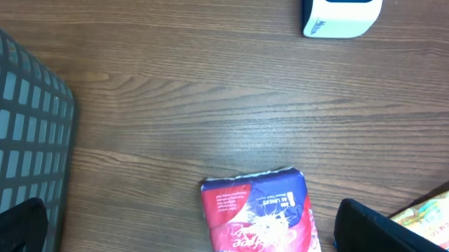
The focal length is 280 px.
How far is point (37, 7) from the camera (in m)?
0.485
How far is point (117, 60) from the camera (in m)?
0.454
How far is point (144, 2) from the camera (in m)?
0.467
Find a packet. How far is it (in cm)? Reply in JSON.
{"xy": [258, 210], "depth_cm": 34.3}
